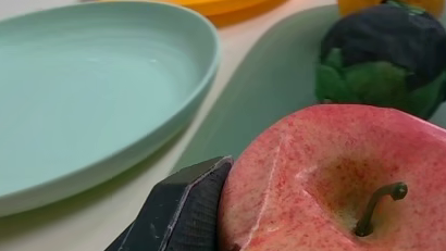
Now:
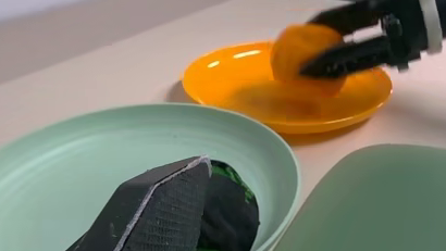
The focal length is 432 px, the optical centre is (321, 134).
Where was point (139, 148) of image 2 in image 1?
[48, 57]
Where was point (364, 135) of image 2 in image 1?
[294, 3]
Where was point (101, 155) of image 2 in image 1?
[5, 72]
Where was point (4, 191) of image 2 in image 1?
out of view
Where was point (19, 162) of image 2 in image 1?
out of view
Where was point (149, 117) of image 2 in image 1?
[52, 25]
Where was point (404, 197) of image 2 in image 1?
hidden
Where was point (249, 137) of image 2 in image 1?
[165, 22]
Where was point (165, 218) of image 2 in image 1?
on the gripper
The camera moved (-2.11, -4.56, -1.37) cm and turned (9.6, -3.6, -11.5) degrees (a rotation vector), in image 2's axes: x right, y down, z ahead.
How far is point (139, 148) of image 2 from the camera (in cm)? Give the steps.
Same point in image 1: (48, 57)
Lens distortion: too large to triangulate
Estimated depth ≈ 31.2 cm
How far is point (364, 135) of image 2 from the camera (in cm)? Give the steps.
Same point in image 1: (294, 3)
Lens distortion: small
Without the rotation = (294, 3) rotated by (-9.6, 3.6, 11.5) degrees = (340, 79)
Shift in y = 79 − 135 = -56 px
Pixels from centre = 79 − 134 = -55 px
Depth = (focal length × move down − pixels from centre × move ahead) ÷ shift = (432 × (-4.56) − (-55) × (-1.37)) ÷ (-56) = (-1969.92 − 75.35) ÷ (-56) = -2045.27 ÷ (-56) = 36.5 cm
